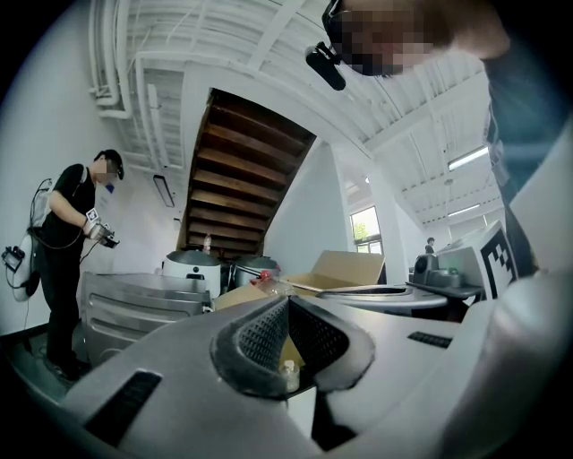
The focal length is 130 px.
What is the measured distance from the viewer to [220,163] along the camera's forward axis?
134.1 cm

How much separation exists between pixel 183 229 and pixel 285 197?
168.4cm

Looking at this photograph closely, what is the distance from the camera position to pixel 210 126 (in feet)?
3.613

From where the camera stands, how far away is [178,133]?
1293mm

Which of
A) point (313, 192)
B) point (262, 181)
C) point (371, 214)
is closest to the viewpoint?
point (313, 192)

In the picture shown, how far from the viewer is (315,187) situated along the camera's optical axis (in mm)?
1500

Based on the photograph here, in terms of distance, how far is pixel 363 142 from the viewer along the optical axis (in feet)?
5.118

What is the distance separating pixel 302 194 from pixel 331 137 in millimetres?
775

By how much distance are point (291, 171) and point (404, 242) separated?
168.7 centimetres

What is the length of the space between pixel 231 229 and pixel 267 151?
51.70 inches

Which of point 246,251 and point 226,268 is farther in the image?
point 246,251

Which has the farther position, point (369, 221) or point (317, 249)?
point (369, 221)

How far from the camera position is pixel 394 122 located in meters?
1.155

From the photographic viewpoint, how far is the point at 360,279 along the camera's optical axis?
763mm

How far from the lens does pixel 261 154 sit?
1.446 m

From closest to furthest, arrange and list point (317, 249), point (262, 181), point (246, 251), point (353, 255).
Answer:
point (353, 255), point (317, 249), point (262, 181), point (246, 251)

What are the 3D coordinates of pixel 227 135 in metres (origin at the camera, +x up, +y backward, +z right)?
(0.985, -1.194, -0.629)

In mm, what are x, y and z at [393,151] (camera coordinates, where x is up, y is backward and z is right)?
(1179, -1584, 1628)

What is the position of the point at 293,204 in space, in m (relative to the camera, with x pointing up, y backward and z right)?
(0.334, -1.862, 0.083)

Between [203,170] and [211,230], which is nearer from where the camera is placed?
[203,170]

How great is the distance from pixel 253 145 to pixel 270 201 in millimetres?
803

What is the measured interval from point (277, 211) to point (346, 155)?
125.9 cm

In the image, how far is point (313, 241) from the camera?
139.4 cm
